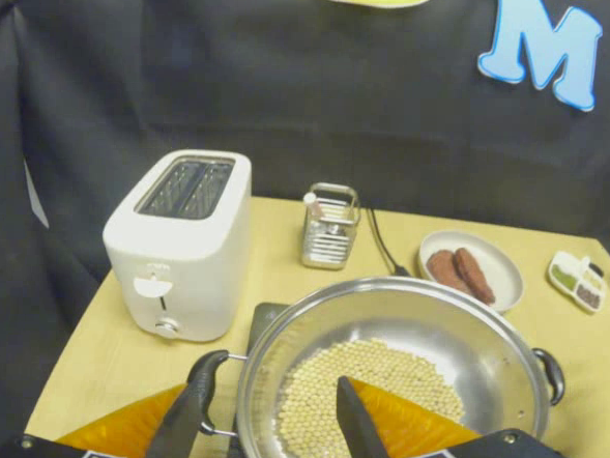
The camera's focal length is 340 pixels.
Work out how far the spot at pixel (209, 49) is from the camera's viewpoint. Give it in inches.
19.5 inches
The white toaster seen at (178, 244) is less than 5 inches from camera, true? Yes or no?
no
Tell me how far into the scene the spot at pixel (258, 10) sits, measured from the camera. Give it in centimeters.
45.0 centimeters
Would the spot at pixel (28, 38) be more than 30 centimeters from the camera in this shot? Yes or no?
yes
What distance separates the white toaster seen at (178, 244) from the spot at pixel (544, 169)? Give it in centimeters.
83.6 centimeters
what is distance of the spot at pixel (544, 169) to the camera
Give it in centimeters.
66.3 centimeters
